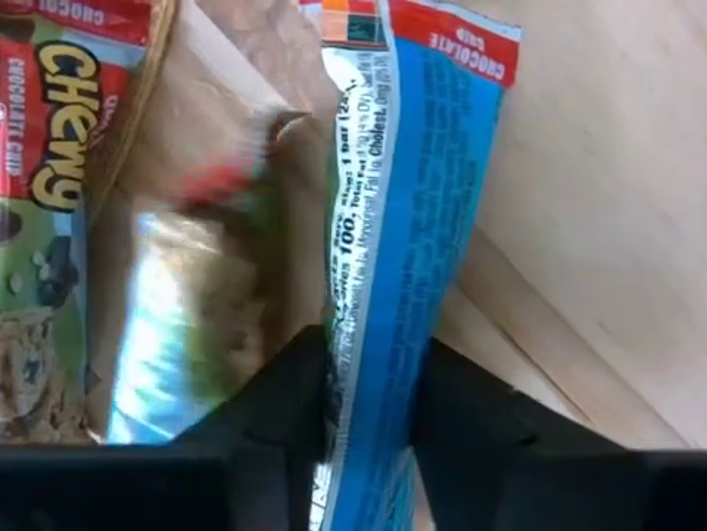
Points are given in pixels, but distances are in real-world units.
[request] Can you measure the spot at column 648, row 99 to the spot at column 513, row 245? Tell me briefly.
[reply] Approximately 0.040 meters.
[request] Range to the spot at column 513, row 245? Tell me briefly.
[reply] Somewhere near 0.111 meters.
[request] The spot at column 277, row 92 — depth? Tell me briefly.
[reply] 0.111 meters.
[request] Say the depth of the spot at column 47, row 124. Tell me briefly.
[reply] I'd say 0.094 meters.
